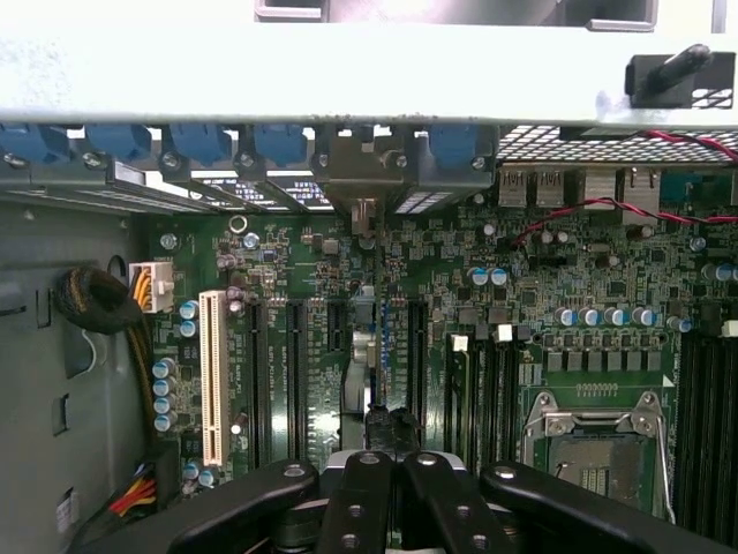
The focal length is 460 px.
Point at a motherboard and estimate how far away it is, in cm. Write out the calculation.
Position in the image: (524, 335)
Endpoints: (154, 336), (679, 360)
Span in pixels = sqrt((679 - 154)^2 + (360 - 336)^2) = 526 px
Actual span: about 27.4 cm
Distance from the camera = focal length * actual span / span in pixels = 460 * 27.4 / 526 = 24.0 cm
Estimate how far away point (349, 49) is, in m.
0.077
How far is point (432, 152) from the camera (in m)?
0.113
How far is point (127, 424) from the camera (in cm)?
22.0
